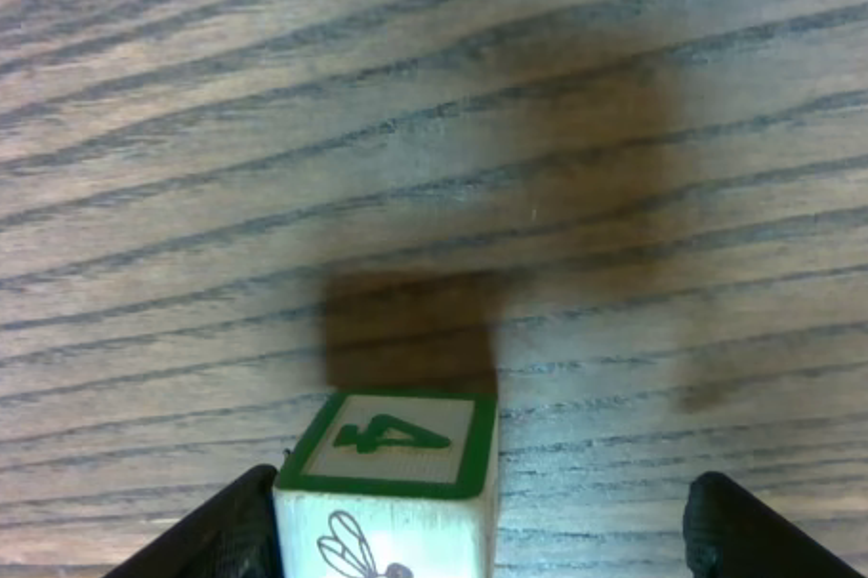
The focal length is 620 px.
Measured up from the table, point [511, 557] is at 0.0 centimeters.
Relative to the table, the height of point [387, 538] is 3.4 centimeters.
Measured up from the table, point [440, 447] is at 2.2 centimeters.
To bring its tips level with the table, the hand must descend 2.0 centimeters.
